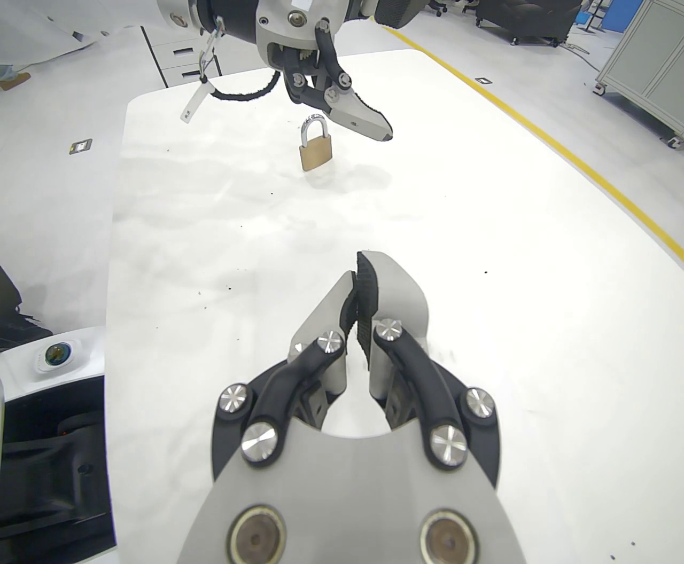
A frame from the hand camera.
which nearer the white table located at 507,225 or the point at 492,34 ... The white table located at 507,225
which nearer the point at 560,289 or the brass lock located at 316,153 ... The point at 560,289
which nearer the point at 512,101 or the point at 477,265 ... The point at 477,265
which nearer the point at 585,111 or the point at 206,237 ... The point at 206,237
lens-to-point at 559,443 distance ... 18 cm
